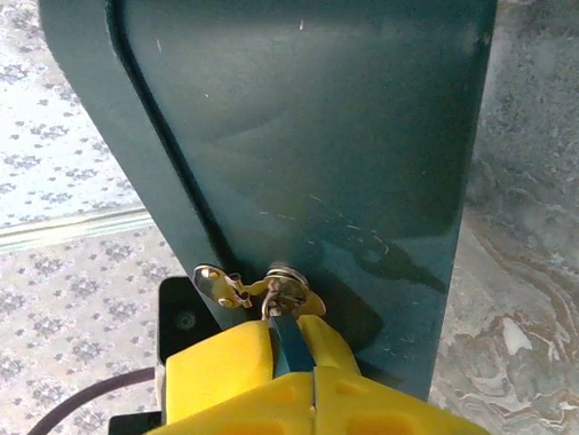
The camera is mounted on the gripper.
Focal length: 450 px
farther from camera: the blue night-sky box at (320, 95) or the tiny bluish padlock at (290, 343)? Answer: I think the tiny bluish padlock.
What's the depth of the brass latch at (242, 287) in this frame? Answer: 4.7 inches, roughly.
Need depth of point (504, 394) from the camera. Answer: That's 8.9 inches.
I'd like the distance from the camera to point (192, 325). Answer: 9.2 inches.
